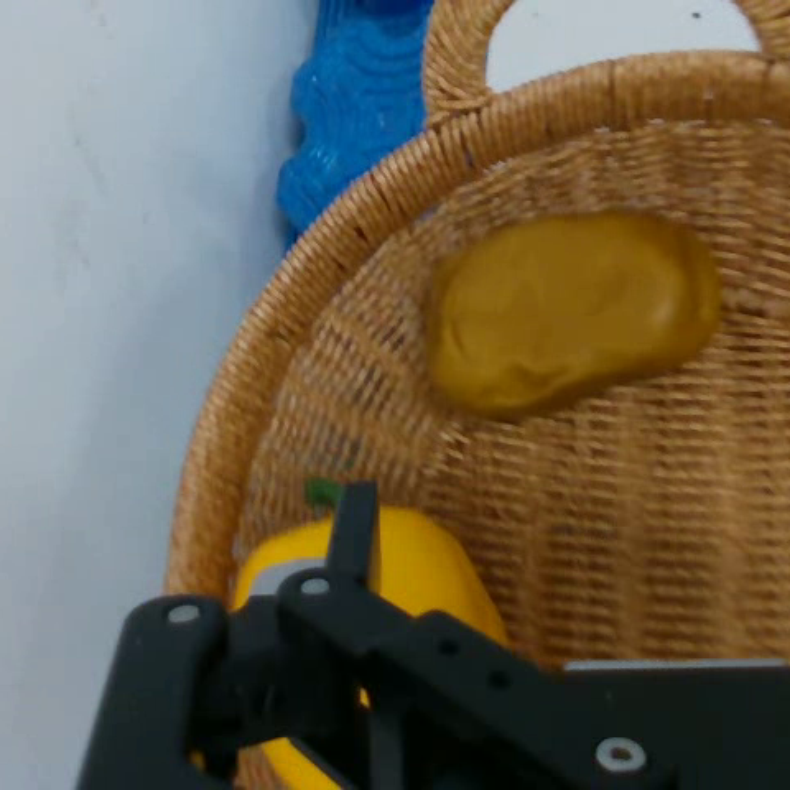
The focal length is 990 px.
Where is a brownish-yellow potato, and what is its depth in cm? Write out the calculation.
Position in the image: (558, 308)
Edge pixels: (429, 342), (716, 270)
Size in pixels = sqrt((716 - 429)^2 + (342 - 270)^2) = 296 px
Real size: about 8.7 cm
Depth = focal length * real size / size in pixels = 990 * 8.7 / 296 = 29.1 cm
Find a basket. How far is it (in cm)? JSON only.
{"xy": [632, 522], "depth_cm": 30.2}
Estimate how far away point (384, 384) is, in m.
0.326
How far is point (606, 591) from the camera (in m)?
0.299
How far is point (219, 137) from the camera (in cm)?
47.7
